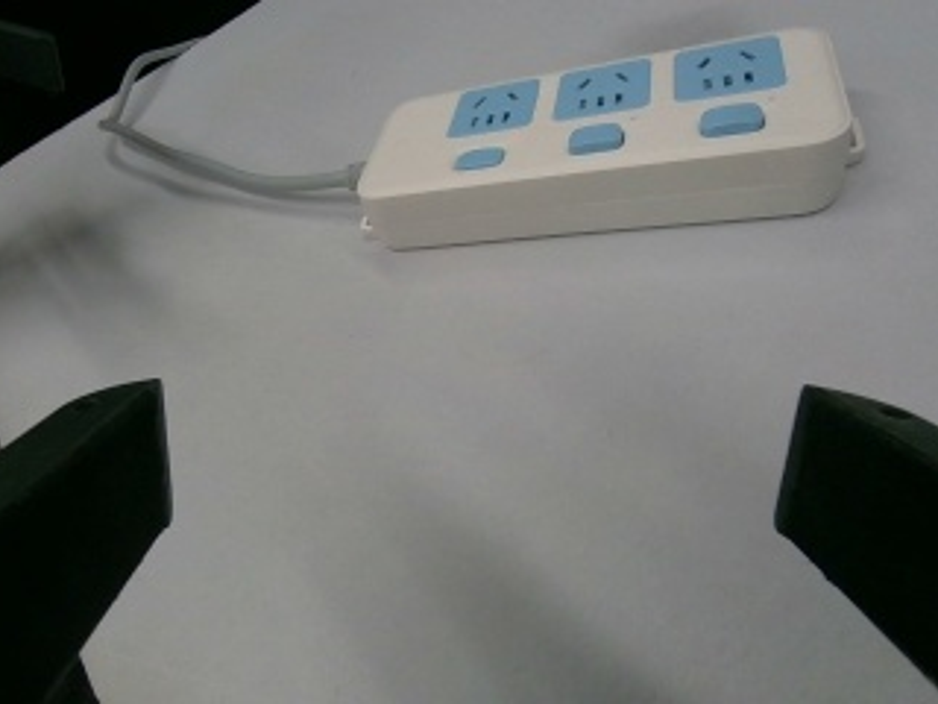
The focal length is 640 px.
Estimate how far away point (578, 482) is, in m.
0.172
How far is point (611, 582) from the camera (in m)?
0.153
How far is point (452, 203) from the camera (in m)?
0.235
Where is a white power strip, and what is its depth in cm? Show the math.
Position in the image: (699, 133)
Endpoints: (362, 198), (847, 112)
Apparent size = √((847 − 362)² + (198 − 112)²) = 493 px
Real size ≈ 15.6 cm
Distance from the camera = focal length × real size ÷ apparent size = 640 × 15.6 ÷ 493 = 20.3 cm
